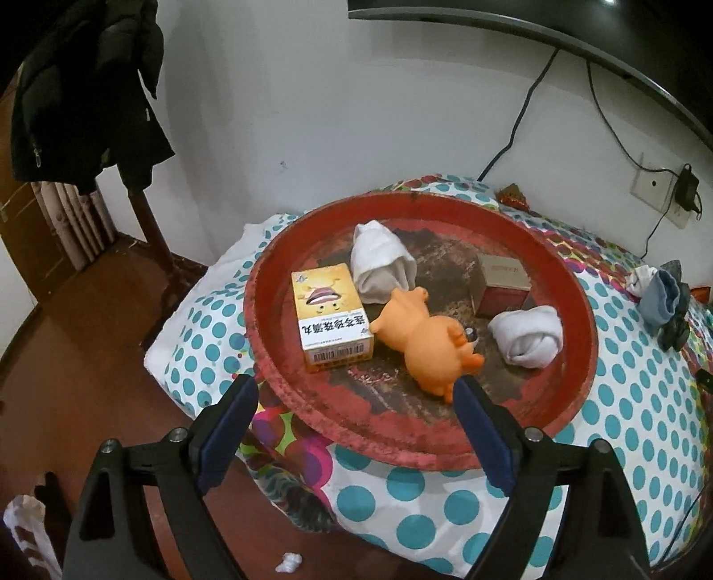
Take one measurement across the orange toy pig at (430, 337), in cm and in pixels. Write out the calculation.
Physical size ≈ 4.4 cm
Endpoints: (404, 361), (453, 318)
Apparent size = √((453 − 404)² + (361 − 318)²) = 65 px
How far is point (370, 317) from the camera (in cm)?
24.4
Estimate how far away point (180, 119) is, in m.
0.602
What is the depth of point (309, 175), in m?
0.588
